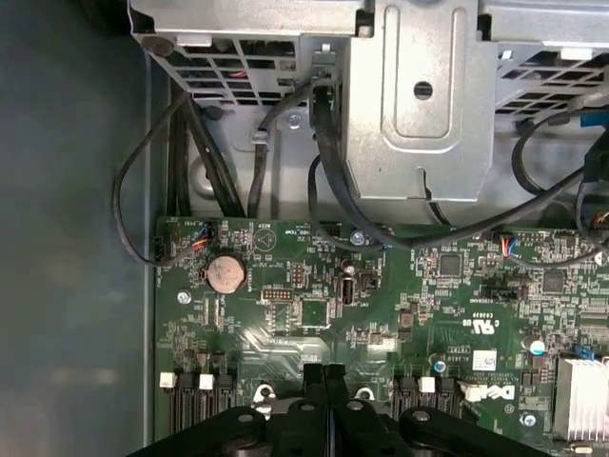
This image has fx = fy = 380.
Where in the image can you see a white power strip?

White power strip not visible

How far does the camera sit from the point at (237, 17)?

Approx. 12 cm

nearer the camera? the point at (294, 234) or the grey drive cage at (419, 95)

The grey drive cage at (419, 95)

